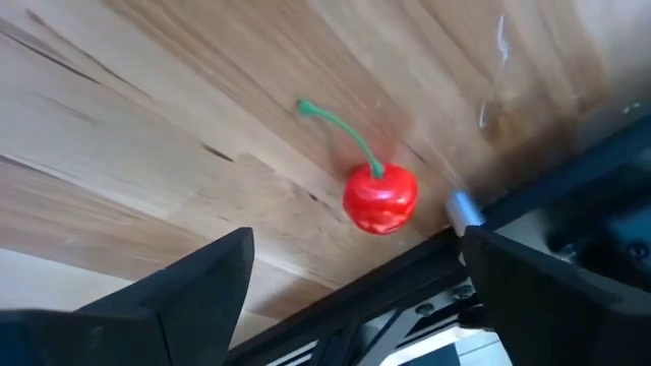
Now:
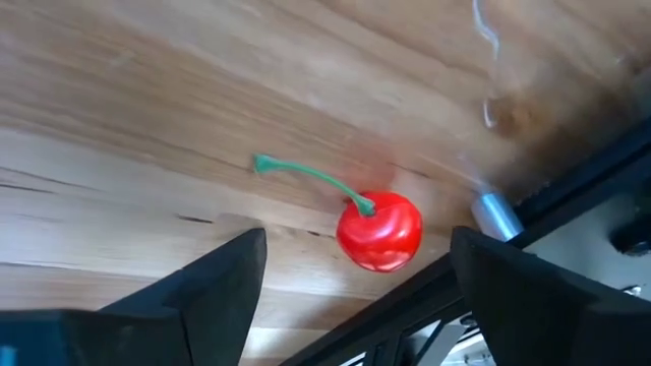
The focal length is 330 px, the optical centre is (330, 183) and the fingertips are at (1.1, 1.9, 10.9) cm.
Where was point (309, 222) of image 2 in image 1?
[315, 183]
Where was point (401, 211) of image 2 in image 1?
[404, 179]
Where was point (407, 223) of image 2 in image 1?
[407, 190]
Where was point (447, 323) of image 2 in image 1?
[402, 312]
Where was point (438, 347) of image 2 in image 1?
[389, 338]
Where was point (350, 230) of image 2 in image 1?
[359, 188]
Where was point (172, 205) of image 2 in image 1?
[205, 132]
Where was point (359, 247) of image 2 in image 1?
[363, 205]
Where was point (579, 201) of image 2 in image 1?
[531, 210]
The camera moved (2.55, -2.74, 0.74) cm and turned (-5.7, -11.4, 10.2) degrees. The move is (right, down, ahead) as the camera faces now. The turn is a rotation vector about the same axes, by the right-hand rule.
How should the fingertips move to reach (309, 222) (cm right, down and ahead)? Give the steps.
Match in image 1: (315, 183)
Lens distortion: small
Corrected for the turn = (315, 183) rotated by (5.7, 11.4, -10.2) degrees = (378, 147)
Parallax in y = 147 − 222 = -75 px
Pixels from centre = 147 − 183 = -36 px
Depth = (focal length × move down − pixels from centre × move ahead) / parallax = (330 × (-2.74) − (-36) × 0.74) / (-75) = (-904.2 − (-26.64)) / (-75) = -877.56 / (-75) = 11.7 cm
Right of the camera = (x − centre x) × depth / focal length = (309 − 330) × 11.7 / 330 = -0.7 cm
Down from the camera = (y − centre y) × depth / focal length = (222 − 183) × 11.7 / 330 = 1.4 cm
From the fingertips = (right, down, depth) − fingertips = (-0.7, 1.4, 11.7) − (1.1, 1.9, 10.9) = (-1.8, -0.5, 0.8) cm
Between the fingers? maybe
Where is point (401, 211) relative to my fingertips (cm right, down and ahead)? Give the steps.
Match in image 1: (404, 179)
Lens distortion: small
Corrected for the turn = (404, 179) rotated by (5.7, 11.4, -10.2) degrees = (473, 124)
Parallax in y = 124 − 211 = -87 px
Pixels from centre = 124 − 183 = -59 px
Depth = (focal length × move down − pixels from centre × move ahead) / parallax = (330 × (-2.74) − (-59) × 0.74) / (-87) = (-904.2 − (-43.66)) / (-87) = -860.54 / (-87) = 9.9 cm
Right of the camera = (x − centre x) × depth / focal length = (401 − 330) × 9.9 / 330 = 2.1 cm
Down from the camera = (y − centre y) × depth / focal length = (211 − 183) × 9.9 / 330 = 0.8 cm
From the fingertips = (right, down, depth) − fingertips = (2.1, 0.8, 9.9) − (1.1, 1.9, 10.9) = (1.0, -1.1, -1.0) cm
Between the fingers? maybe
